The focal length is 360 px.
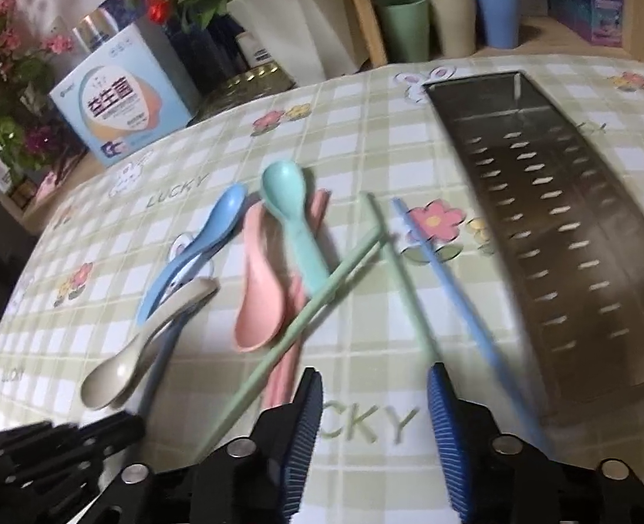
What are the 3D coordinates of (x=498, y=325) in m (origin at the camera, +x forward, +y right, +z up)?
(0.177, 0.094, -0.034)

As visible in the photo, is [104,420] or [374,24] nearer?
[104,420]

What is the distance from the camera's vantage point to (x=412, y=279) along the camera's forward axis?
215mm

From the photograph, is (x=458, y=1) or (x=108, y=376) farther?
(x=458, y=1)

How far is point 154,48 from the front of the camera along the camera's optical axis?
0.51 metres

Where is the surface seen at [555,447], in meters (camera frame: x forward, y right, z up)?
(0.127, 0.107, -0.086)

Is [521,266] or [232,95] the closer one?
[521,266]

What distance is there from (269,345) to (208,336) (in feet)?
0.18

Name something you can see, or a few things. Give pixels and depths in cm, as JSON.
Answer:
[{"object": "light blue chopstick", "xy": [454, 295], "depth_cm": 19.6}, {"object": "flower pot", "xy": [296, 28], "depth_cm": 40.4}, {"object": "box", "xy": [121, 101], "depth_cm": 57.3}, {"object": "green chopstick", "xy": [408, 289], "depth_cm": 21.1}]

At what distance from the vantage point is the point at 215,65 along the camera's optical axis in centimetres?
65.6

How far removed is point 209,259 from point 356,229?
0.417ft

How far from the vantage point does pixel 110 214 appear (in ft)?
1.48

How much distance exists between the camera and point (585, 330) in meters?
0.15

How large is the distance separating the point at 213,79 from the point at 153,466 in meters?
0.71

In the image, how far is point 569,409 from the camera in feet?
0.44

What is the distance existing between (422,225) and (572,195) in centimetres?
11.2

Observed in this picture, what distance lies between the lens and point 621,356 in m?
0.14

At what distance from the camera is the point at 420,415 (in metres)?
0.17
